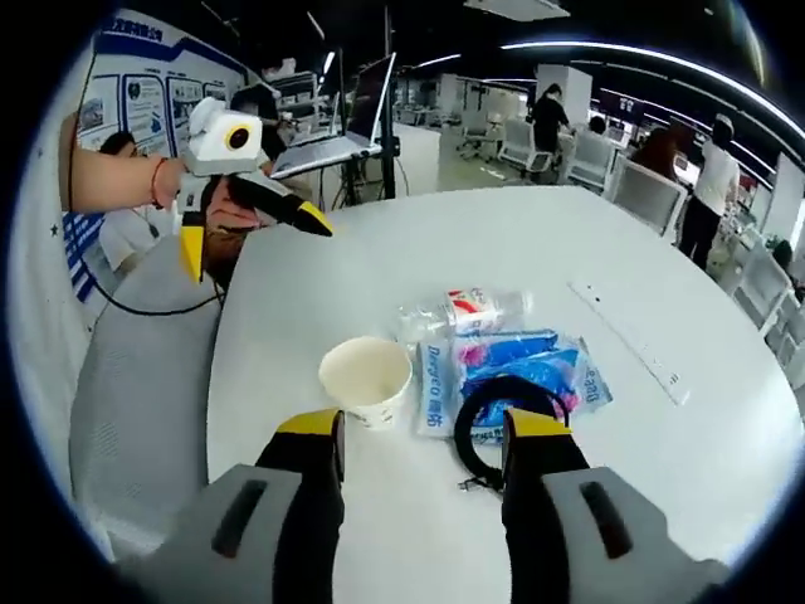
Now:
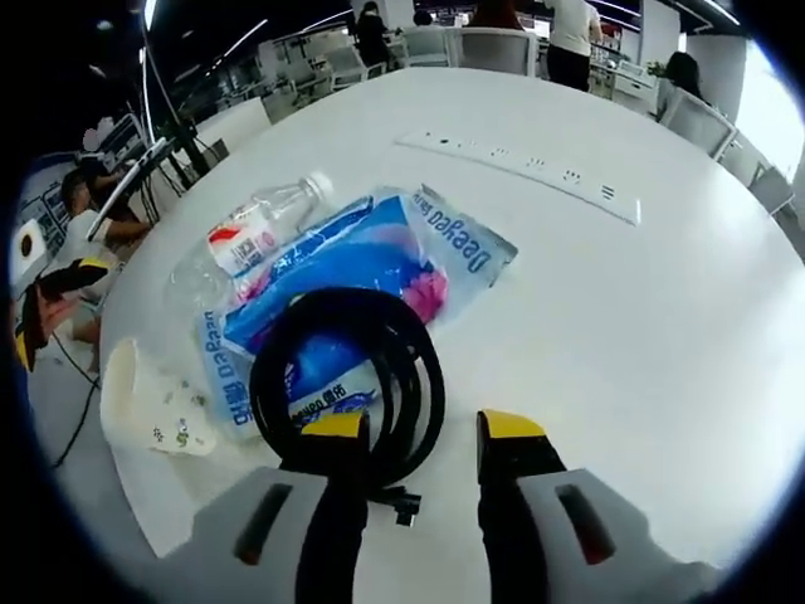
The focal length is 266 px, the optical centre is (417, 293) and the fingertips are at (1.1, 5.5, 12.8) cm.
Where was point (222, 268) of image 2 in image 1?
[453, 325]
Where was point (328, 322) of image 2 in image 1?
[517, 397]
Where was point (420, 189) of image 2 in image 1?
[578, 339]
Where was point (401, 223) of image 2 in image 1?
[571, 364]
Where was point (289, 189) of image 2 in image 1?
[511, 297]
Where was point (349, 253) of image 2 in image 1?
[540, 367]
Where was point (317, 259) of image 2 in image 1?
[523, 363]
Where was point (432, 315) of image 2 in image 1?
[563, 414]
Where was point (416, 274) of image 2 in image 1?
[565, 392]
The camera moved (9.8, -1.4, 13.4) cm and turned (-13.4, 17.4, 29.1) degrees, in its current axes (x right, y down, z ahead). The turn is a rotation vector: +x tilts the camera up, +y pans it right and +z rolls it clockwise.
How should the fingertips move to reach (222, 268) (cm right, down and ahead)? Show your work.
Same point in image 1: (453, 325)
Lens distortion: too large to triangulate
Estimated depth ≈ 15.7 cm
Right of the camera ≈ -14.5 cm
Down from the camera ≈ -1.8 cm
From the fingertips = (right, down, depth) − fingertips = (-14.5, -1.8, 15.7) − (1.1, 5.5, 12.8) = (-15.6, -7.3, 2.9) cm
Is that point where the fingertips would close? no
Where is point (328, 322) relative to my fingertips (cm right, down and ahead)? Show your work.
Same point in image 1: (517, 397)
Lens distortion: too large to triangulate
Estimated depth ≈ 13.8 cm
Right of the camera ≈ -4.8 cm
Down from the camera ≈ 1.6 cm
From the fingertips = (right, down, depth) − fingertips = (-4.8, 1.6, 13.8) − (1.1, 5.5, 12.8) = (-5.9, -3.9, 1.0) cm
Is that point where the fingertips would close? no
